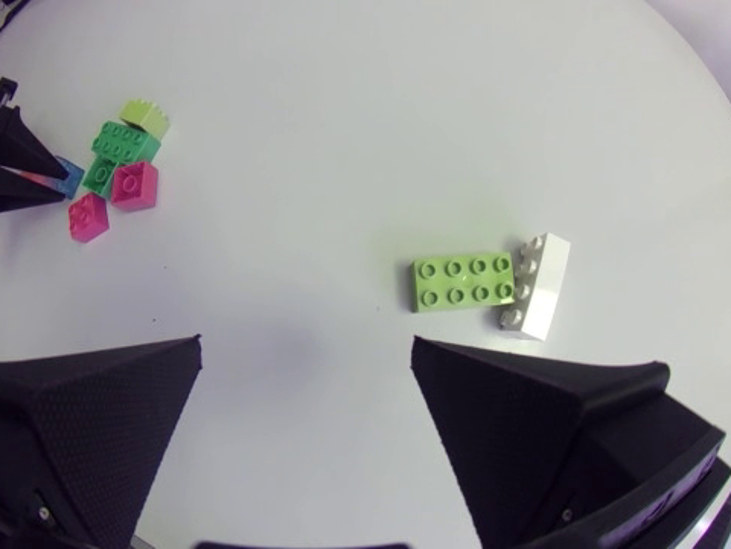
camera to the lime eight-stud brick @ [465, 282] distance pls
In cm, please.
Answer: about 19.9 cm
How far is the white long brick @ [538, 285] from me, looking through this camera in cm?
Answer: about 18.7 cm
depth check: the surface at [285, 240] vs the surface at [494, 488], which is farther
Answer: the surface at [285, 240]
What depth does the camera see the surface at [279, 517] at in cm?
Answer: about 19.5 cm
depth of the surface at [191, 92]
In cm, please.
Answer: about 24.0 cm
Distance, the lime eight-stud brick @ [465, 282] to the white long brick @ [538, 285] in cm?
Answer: about 4.5 cm
